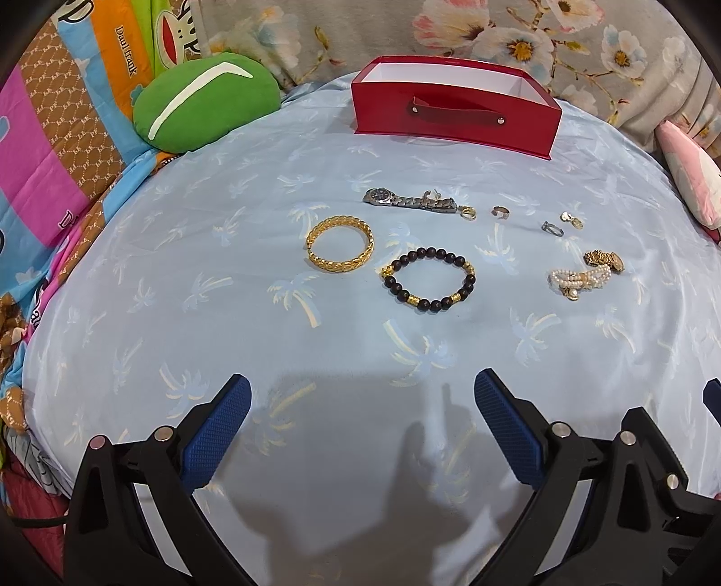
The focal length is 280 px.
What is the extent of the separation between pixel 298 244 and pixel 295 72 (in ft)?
1.992

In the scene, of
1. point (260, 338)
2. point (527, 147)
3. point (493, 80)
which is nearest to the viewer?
point (260, 338)

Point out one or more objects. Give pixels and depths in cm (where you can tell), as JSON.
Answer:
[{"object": "colourful blanket", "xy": [40, 157]}, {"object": "pearl bracelet", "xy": [576, 280]}, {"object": "silver watch", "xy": [408, 200], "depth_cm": 25.8}, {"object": "light blue palm-print sheet", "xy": [180, 280], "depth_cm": 22.6}, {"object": "gold bangle", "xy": [340, 248]}, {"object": "black bead bracelet", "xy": [428, 280]}]

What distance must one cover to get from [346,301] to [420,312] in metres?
0.052

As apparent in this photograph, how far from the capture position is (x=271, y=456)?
135 millimetres

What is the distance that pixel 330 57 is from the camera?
1.620 feet

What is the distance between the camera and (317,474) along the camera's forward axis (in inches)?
5.06

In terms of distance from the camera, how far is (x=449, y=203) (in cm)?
24.5

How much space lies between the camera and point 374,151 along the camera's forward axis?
346mm

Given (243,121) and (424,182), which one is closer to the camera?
(424,182)

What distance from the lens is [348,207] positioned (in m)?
0.263

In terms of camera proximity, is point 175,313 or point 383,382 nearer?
point 383,382

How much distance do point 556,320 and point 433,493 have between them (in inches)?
5.83

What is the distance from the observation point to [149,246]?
0.266 m

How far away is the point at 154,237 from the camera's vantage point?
277 millimetres

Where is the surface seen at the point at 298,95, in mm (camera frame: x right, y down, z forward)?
(-163, -514, 577)

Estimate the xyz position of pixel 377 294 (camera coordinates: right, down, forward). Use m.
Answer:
(0.012, 0.001, 0.198)

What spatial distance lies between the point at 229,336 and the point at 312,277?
7.8 centimetres
